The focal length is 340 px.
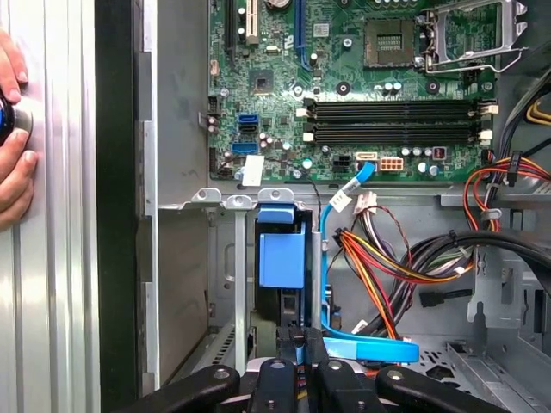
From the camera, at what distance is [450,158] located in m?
0.286

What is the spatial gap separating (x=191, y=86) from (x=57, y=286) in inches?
9.96

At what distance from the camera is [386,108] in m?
0.286

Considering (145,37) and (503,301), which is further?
(503,301)

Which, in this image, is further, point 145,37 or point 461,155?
point 461,155

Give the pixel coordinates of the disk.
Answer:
(282, 258)

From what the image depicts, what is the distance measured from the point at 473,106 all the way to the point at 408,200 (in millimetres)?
91

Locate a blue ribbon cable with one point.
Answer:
(361,348)

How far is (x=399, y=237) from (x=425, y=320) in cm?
8.1

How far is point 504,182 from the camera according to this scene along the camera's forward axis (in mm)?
272

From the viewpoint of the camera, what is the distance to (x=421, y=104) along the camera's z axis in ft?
0.927

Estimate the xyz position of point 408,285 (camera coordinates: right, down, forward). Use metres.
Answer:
(0.099, 0.055, 0.254)

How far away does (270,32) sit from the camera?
0.981ft

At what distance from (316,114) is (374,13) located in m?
0.100

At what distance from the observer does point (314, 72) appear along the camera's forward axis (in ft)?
0.964

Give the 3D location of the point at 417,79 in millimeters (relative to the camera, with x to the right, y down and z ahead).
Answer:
(121, -112, 287)

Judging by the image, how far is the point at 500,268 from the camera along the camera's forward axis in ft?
0.806

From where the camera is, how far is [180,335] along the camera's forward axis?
242 millimetres

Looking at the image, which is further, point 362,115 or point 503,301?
point 362,115
